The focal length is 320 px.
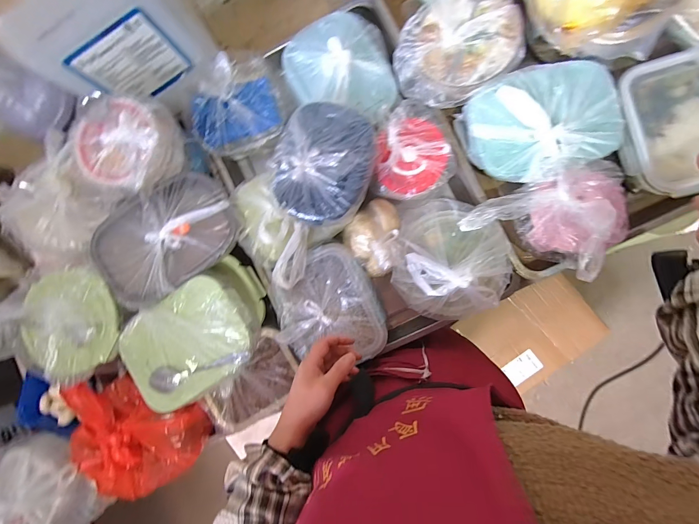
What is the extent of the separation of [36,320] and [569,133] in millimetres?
847

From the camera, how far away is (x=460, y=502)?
204mm

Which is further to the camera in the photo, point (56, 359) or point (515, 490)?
point (56, 359)

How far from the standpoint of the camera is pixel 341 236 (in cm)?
54.3

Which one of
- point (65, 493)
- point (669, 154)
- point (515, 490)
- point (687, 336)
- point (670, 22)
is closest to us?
point (515, 490)

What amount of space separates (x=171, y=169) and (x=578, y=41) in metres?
0.58

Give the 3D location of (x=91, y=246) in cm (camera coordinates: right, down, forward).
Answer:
(-39.0, -2.3, 48.0)

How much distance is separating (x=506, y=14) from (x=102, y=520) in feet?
4.51

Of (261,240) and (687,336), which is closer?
(687,336)

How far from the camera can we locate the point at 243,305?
472 mm

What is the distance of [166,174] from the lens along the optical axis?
19.60 inches

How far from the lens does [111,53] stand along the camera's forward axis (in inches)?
18.17

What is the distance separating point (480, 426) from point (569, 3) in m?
0.46

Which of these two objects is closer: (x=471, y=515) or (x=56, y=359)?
(x=471, y=515)

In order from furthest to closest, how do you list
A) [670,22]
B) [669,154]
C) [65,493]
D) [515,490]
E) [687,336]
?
[65,493], [669,154], [670,22], [687,336], [515,490]

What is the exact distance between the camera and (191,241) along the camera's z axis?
0.48 m

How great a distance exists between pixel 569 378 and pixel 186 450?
4.103ft

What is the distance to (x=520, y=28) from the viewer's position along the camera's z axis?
1.494ft

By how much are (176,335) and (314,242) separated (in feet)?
0.81

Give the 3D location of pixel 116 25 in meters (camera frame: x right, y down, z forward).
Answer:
(-0.319, -0.325, 0.436)

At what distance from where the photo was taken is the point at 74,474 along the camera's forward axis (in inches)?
19.68

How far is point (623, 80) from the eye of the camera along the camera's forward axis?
1.533ft

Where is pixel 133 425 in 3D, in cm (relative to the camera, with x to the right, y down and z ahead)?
(-33.9, 25.8, 50.1)
